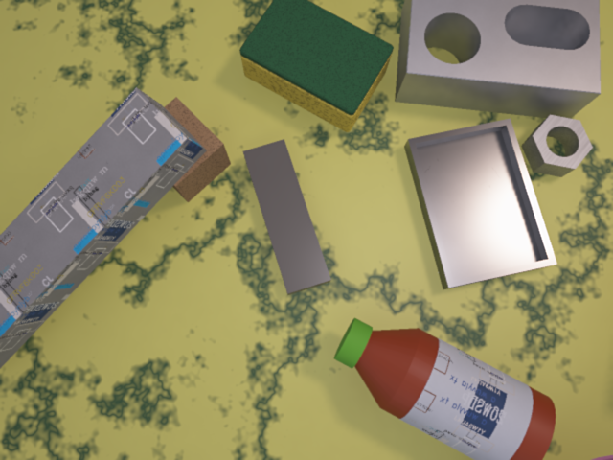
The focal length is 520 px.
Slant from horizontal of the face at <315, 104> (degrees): 90 degrees
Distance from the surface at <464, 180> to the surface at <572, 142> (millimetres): 86 millimetres
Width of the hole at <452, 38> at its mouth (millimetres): 41 millimetres
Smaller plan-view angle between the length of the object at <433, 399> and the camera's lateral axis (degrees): 28 degrees
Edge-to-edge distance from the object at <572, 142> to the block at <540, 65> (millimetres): 7 millimetres
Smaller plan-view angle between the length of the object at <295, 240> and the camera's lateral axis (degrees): 72 degrees
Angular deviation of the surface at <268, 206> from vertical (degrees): 90 degrees
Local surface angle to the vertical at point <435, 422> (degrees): 46 degrees
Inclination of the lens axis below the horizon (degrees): 78 degrees
